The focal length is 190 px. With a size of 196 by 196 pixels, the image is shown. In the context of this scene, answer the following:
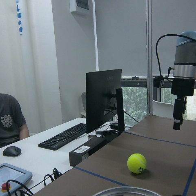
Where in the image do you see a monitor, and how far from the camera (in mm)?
(103, 98), 1119 mm

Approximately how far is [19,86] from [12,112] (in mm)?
1107

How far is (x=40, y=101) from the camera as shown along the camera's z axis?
2.575 m

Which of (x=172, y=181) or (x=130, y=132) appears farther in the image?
(x=130, y=132)

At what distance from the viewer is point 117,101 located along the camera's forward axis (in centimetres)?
118.2

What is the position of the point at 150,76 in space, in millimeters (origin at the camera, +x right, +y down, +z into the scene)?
(363, -152, 1301)

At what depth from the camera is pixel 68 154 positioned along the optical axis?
1.074 meters

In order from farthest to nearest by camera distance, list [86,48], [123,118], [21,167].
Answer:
1. [86,48]
2. [123,118]
3. [21,167]

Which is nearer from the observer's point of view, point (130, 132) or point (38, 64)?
point (130, 132)

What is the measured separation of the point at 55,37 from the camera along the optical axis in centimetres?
226.7

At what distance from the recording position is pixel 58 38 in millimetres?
2310

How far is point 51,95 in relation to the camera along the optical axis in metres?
2.453

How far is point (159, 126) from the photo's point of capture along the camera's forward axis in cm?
112.0

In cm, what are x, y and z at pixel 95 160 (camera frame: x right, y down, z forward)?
(-0.9, 25.6, 77.9)

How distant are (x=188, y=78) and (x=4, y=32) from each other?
2500mm

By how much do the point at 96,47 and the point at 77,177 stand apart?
8.068ft

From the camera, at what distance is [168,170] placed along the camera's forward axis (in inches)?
26.32

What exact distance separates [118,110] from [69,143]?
38.0 cm
